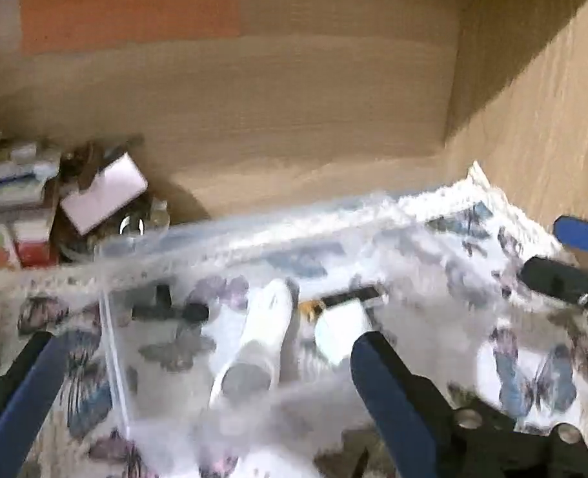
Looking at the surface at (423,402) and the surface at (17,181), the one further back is the surface at (17,181).
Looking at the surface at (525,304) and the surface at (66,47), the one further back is the surface at (525,304).
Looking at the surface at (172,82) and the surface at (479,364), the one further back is the surface at (172,82).
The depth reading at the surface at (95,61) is 30 cm.
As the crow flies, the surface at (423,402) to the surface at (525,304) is 36 cm.
